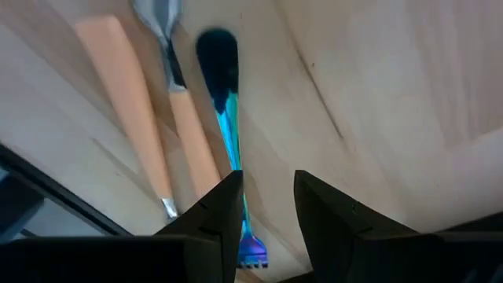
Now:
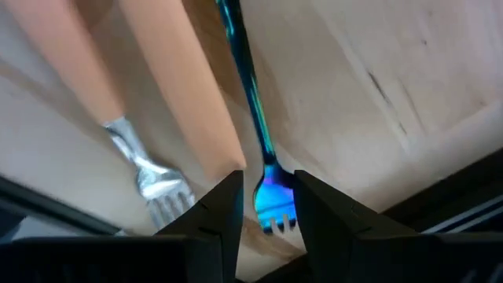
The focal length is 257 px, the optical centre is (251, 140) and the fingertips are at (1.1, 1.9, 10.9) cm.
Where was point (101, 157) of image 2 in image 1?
[155, 211]
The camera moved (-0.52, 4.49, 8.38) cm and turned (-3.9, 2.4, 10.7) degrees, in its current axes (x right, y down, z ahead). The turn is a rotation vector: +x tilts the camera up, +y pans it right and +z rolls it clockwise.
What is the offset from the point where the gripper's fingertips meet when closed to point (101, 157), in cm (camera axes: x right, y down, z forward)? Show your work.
In image 1: (155, 211)
Lens distortion: small
Corrected for the turn = (155, 211) rotated by (3.9, -2.4, -10.7) degrees = (158, 211)
Parallax in x = 158 - 101 = 57 px
Pixels from centre = 158 - 251 = -93 px
Depth = (focal length × move right - pixels from centre × move ahead) / parallax = (257 × (-0.52) - (-93) × 8.38) / 57 = (-133.64 - (-779.34)) / 57 = 645.7 / 57 = 11.3 cm
Right of the camera = (x - centre x) × depth / focal length = (101 - 251) × 11.3 / 257 = -6.6 cm
Down from the camera = (y - centre y) × depth / focal length = (157 - 140) × 11.3 / 257 = 0.7 cm
From the fingertips = (right, down, depth) - fingertips = (-6.6, 0.7, 11.3) - (1.1, 1.9, 10.9) = (-7.7, -1.2, 0.4) cm
Would closing now pinch that exact spot? no
